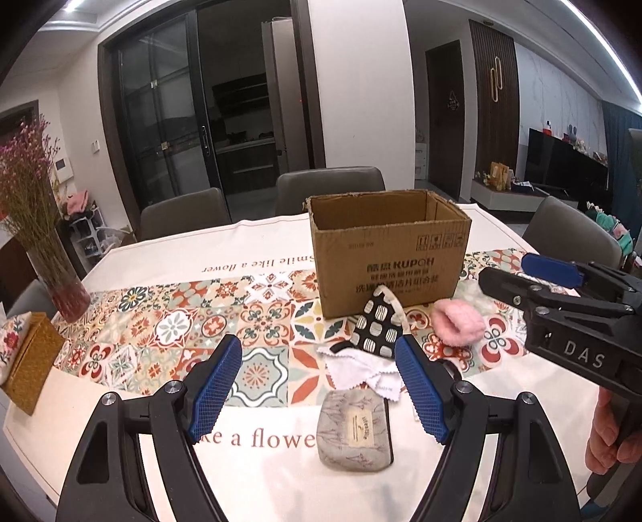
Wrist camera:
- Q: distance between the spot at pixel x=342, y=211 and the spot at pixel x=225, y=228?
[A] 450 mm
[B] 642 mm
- A
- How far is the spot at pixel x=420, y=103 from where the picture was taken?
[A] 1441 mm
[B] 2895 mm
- B
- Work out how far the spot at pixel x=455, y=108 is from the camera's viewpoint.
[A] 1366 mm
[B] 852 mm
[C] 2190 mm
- C
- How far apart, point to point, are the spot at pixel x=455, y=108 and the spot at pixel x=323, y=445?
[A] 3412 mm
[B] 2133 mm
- A
